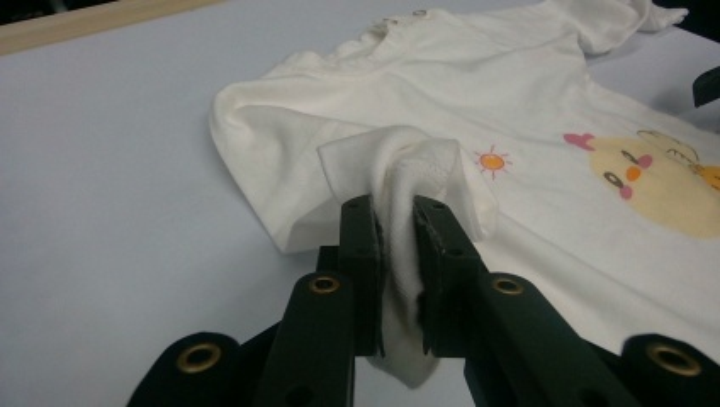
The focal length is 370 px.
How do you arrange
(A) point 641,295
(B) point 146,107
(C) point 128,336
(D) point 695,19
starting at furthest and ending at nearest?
1. (D) point 695,19
2. (B) point 146,107
3. (A) point 641,295
4. (C) point 128,336

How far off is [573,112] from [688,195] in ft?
0.29

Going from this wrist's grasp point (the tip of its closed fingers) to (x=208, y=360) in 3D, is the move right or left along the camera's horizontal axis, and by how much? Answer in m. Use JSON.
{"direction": "left", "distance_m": 0.033}

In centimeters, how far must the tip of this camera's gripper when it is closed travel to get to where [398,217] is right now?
1.8

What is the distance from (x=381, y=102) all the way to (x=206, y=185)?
0.13 m

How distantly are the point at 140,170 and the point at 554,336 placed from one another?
0.22 m

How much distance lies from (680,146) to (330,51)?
26.9cm

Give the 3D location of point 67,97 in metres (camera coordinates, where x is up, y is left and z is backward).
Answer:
(0.070, 0.193, -0.241)

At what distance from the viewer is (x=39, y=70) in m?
0.26

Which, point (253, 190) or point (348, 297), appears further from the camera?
point (253, 190)

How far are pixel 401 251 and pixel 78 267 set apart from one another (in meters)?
0.16

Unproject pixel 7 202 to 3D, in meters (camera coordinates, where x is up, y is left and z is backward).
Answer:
(0.001, 0.181, -0.188)

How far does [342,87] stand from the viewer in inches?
10.14

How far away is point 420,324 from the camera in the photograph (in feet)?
0.28

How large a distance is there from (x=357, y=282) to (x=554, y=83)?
27.9 cm

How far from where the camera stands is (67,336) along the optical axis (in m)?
0.15

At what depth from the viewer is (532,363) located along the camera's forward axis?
5.1cm

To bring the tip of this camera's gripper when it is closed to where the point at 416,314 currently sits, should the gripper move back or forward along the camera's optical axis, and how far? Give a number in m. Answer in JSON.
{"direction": "back", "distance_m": 0.029}

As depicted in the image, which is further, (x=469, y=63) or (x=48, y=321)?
(x=469, y=63)

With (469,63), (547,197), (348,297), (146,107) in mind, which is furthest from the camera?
(469,63)

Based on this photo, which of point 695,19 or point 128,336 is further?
point 695,19

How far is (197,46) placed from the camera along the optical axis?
0.29m

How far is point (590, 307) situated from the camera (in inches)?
6.83

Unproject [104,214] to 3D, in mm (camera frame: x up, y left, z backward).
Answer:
(-5, 131, -188)

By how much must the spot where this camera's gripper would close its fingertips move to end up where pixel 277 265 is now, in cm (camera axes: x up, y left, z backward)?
(-2.2, 5.0, -6.6)

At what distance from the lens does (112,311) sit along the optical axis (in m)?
0.16

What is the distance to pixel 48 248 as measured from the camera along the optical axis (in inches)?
6.85
